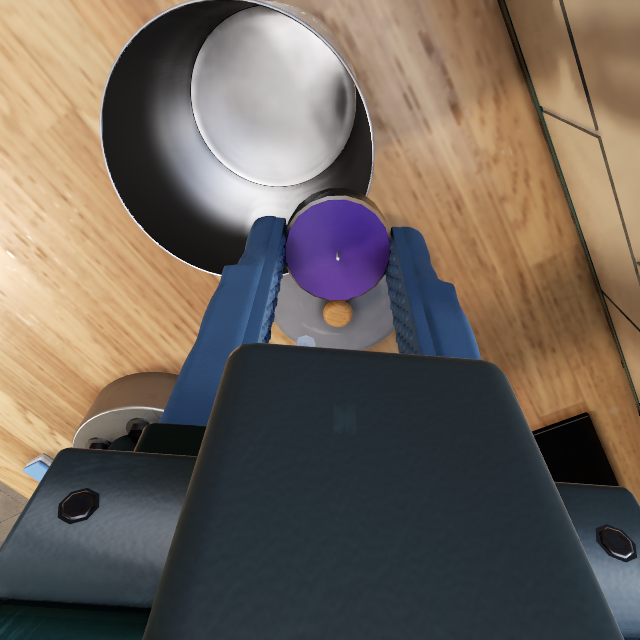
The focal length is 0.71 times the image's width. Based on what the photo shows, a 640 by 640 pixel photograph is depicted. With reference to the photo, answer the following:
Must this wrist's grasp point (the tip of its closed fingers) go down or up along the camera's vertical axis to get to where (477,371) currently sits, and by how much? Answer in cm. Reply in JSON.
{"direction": "down", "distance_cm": 3.3}

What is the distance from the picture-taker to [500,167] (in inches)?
12.24

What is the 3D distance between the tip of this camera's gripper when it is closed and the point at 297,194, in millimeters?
143

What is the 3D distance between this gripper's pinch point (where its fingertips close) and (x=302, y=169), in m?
0.16

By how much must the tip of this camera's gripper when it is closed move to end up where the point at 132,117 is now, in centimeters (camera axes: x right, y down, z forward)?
(-8.8, -6.1, 3.5)

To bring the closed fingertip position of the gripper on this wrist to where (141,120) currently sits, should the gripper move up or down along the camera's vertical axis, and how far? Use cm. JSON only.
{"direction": "up", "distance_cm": 6.4}

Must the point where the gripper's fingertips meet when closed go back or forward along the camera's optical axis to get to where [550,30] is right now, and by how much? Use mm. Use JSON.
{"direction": "forward", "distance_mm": 47}

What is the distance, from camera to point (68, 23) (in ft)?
0.89

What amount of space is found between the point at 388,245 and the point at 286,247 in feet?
0.11

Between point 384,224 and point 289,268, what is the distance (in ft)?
0.12

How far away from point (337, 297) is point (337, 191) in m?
0.04

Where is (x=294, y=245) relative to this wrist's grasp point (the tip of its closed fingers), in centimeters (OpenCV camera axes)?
(-1.5, 0.2, -1.0)

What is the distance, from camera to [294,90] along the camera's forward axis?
0.28 m

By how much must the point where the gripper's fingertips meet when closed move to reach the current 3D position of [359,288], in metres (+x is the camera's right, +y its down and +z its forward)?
(0.008, 0.017, -0.003)

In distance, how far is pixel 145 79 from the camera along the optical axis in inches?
8.00

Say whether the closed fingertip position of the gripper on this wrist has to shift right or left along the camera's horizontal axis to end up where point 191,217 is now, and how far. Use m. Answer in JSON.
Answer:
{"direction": "left", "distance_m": 0.071}

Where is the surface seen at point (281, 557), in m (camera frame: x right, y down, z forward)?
(-0.003, 0.016, 0.032)

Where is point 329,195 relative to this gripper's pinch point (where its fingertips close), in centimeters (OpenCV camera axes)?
(-0.3, -1.3, -1.5)

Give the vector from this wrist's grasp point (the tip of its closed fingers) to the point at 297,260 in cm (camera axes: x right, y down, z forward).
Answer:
(-1.4, 0.7, -0.7)

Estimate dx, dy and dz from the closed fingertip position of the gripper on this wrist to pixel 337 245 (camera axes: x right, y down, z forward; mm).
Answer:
(0, 2, -10)
